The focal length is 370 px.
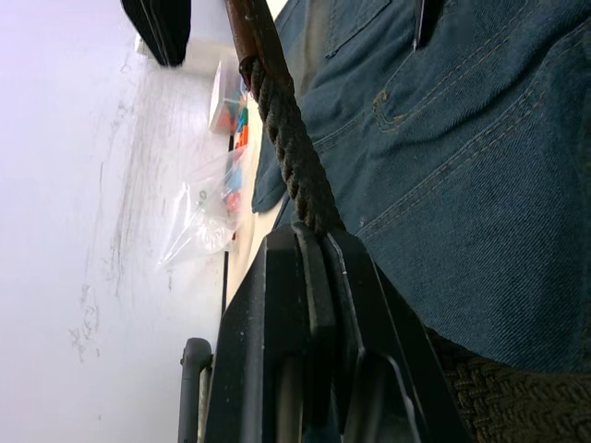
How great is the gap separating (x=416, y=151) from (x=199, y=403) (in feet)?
1.396

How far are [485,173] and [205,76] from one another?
2.431 feet

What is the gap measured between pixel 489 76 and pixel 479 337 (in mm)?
113

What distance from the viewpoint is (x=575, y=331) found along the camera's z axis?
115 mm

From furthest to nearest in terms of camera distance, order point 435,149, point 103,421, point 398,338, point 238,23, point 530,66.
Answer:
point 103,421
point 435,149
point 530,66
point 238,23
point 398,338

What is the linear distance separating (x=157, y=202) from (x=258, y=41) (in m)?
0.612

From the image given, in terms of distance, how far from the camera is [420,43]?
8.02 inches

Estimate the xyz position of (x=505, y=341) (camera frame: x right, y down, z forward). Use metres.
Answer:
(0.082, 0.046, 0.136)

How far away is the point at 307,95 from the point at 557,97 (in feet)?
0.829

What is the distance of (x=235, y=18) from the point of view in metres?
0.105

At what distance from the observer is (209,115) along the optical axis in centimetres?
76.0

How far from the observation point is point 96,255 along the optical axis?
23.84 inches

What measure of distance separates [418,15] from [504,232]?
0.133m

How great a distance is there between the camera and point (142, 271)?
0.617 m

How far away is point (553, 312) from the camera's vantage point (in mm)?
122

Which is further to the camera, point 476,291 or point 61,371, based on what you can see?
point 61,371

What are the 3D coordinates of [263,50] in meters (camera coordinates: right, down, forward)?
(-0.008, -0.048, 0.102)

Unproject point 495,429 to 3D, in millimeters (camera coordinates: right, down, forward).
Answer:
(40, 41, 69)

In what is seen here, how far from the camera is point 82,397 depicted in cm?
53.3

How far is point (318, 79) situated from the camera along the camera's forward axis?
0.337 metres

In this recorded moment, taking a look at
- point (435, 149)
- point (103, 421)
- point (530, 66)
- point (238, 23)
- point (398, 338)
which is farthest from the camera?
point (103, 421)

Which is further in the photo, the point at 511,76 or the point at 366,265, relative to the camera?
the point at 511,76

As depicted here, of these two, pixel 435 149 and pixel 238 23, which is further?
pixel 435 149
